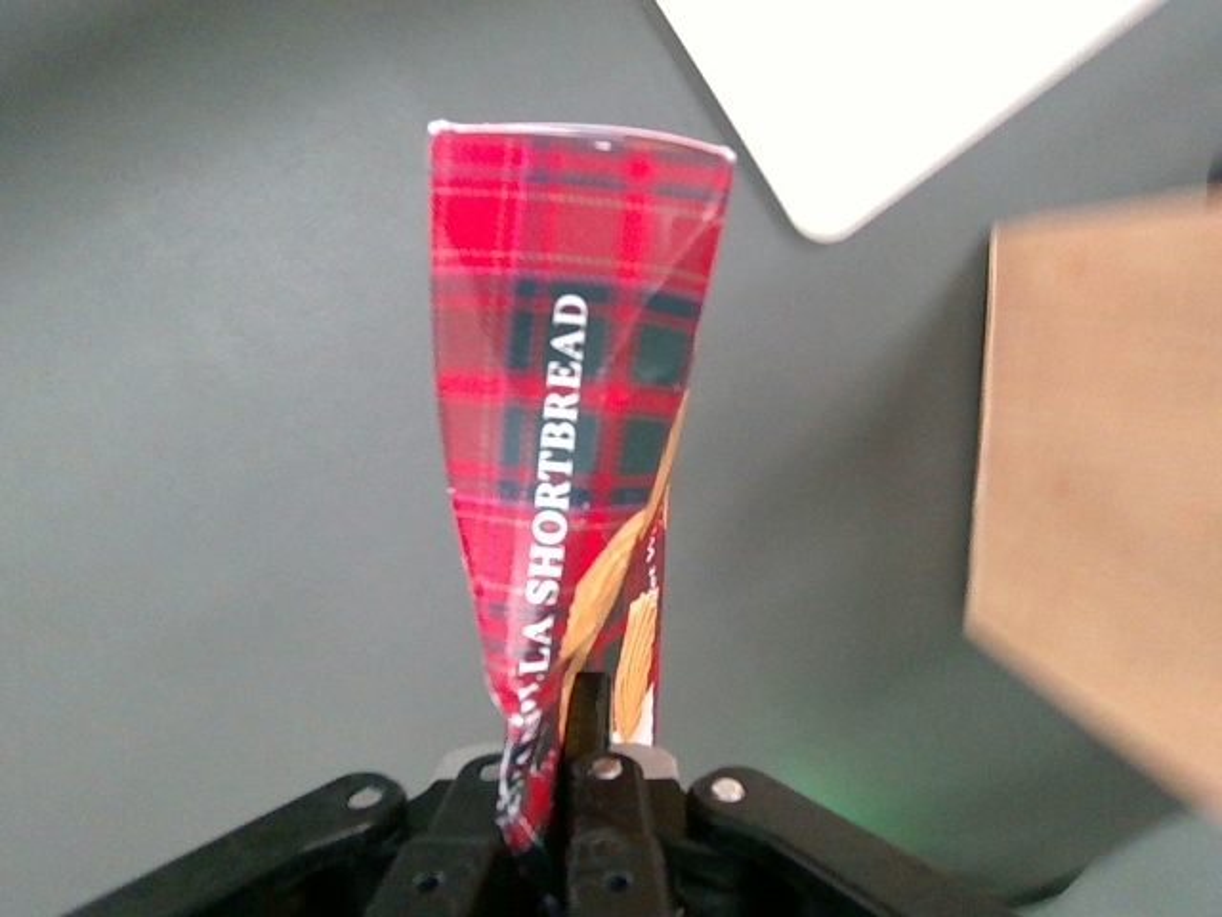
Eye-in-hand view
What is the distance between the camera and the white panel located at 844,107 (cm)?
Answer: 55.6 centimetres
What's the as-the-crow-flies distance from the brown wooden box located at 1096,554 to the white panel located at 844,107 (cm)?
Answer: 37.3 centimetres
